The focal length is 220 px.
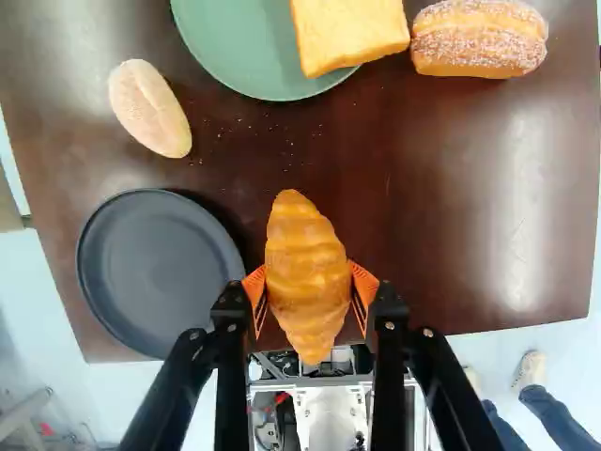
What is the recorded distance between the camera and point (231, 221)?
30.8 centimetres

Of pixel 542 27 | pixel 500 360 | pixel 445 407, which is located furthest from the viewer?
pixel 500 360

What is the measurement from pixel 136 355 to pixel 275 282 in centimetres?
37.0

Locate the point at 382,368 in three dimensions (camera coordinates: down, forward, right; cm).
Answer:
(6.2, 10.2, 3.3)

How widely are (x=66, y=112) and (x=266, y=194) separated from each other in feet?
0.987

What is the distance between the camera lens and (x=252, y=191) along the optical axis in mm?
298

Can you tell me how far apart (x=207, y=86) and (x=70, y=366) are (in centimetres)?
200.9

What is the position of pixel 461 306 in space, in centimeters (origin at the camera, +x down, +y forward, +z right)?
(10.1, 30.7, 20.9)

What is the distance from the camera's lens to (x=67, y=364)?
133.6 centimetres

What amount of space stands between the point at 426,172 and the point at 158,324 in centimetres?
44.1

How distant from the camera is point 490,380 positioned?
1.111m

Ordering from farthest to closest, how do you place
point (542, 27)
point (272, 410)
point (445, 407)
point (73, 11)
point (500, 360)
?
point (500, 360)
point (272, 410)
point (73, 11)
point (542, 27)
point (445, 407)

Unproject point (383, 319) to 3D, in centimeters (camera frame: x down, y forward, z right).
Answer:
(4.9, 12.7, 4.2)

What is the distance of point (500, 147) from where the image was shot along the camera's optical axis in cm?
26.6

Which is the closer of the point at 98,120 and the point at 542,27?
the point at 542,27

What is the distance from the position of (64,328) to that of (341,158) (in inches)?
75.82

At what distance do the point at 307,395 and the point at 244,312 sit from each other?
1.918 ft

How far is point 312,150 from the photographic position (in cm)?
28.2

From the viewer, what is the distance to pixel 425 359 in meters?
0.110

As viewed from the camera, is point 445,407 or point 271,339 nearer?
point 445,407

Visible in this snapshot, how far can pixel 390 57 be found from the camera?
256mm

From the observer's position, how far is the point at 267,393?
67.8 cm

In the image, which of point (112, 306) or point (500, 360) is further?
point (500, 360)
